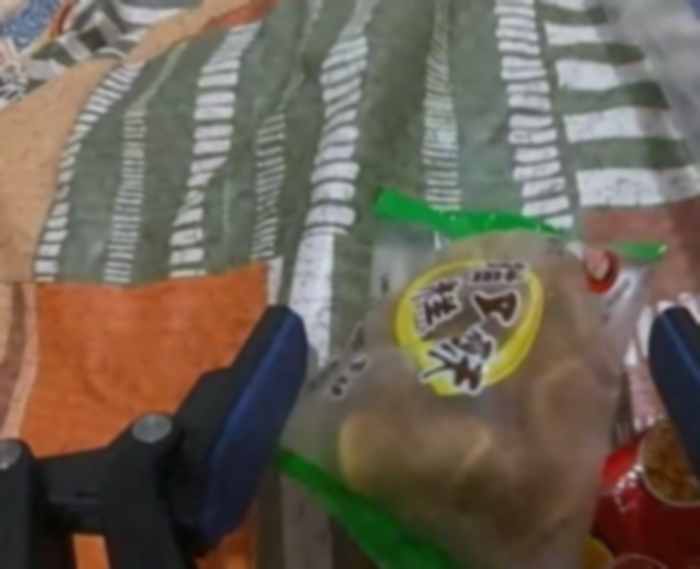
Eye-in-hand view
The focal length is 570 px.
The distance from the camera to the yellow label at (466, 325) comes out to 10 cm.
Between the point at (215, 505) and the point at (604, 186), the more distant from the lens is the point at (604, 186).
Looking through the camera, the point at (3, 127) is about 24 cm away.
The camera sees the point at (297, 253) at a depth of 15 cm.
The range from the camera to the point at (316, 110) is 17 cm.
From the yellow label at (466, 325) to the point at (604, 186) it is 9 cm.
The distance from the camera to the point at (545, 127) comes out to 17 cm.
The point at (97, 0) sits 30 cm from the camera.
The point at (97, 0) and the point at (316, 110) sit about 23 cm from each other.
